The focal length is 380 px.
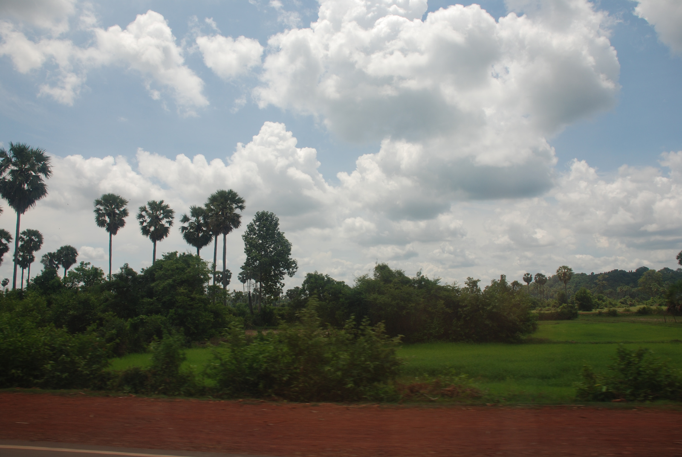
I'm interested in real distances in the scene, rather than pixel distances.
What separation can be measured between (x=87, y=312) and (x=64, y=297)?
84.8 inches

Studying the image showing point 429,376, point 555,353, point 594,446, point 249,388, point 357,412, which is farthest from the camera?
point 555,353

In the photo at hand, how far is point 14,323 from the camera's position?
524 inches

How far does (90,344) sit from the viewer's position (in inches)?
500

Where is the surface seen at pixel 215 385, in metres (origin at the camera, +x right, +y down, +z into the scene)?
(-3.75, 4.68, 11.44)

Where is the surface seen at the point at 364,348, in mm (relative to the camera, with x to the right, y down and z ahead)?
(679, 3500, 11234)

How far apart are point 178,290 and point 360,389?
1073 inches

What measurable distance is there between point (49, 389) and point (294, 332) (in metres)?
7.72

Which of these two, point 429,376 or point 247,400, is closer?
point 247,400

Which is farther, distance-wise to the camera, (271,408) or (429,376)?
(429,376)

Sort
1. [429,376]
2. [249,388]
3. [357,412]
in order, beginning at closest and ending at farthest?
[357,412]
[249,388]
[429,376]

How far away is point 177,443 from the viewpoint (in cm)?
644

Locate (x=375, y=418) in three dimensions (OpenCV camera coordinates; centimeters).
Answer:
(74, 409, 829)

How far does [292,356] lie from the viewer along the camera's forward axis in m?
11.2

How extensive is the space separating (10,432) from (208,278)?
95.7 feet

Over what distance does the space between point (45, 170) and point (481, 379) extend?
3716 cm

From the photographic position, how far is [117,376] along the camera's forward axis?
40.3ft

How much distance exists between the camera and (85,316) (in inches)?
1164

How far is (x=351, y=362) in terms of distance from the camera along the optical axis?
35.9ft

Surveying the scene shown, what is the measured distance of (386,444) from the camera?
20.9 ft

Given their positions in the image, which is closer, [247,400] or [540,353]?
[247,400]

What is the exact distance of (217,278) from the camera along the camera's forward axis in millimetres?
40594

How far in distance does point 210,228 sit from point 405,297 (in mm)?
24830
